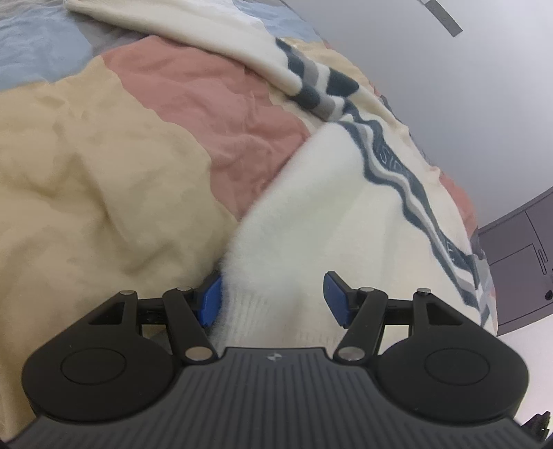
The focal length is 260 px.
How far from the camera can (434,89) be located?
1.180m

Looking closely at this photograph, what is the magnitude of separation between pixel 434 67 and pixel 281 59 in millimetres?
1334

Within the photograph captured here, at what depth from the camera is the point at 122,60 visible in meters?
0.184

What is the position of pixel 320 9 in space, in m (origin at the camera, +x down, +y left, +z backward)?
(-1.234, -0.266, -1.202)

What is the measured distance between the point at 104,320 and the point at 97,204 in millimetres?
76

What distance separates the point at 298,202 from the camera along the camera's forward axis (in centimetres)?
21.0

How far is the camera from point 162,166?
0.496ft

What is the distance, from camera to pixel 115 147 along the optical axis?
0.140 m

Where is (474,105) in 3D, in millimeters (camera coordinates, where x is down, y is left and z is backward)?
(-637, -1161, -1104)

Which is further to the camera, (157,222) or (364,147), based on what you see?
(364,147)

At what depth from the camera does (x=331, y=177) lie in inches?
10.01

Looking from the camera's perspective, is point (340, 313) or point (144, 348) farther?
point (340, 313)

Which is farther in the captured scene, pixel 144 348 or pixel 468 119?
pixel 468 119

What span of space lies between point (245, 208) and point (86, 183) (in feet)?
0.391

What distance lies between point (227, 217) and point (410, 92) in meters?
1.533

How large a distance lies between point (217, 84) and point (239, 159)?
3.62 inches

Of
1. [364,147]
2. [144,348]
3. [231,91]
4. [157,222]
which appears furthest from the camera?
[364,147]

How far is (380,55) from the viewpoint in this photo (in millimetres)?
1219

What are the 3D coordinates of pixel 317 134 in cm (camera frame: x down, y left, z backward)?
(-9.2, -4.7, -28.8)

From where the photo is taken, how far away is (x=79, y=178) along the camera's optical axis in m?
0.119

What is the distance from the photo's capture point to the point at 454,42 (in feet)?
3.134

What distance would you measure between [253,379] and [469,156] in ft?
5.843

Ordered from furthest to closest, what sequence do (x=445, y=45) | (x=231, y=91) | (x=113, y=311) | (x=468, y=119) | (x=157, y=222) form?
(x=468, y=119), (x=445, y=45), (x=231, y=91), (x=157, y=222), (x=113, y=311)
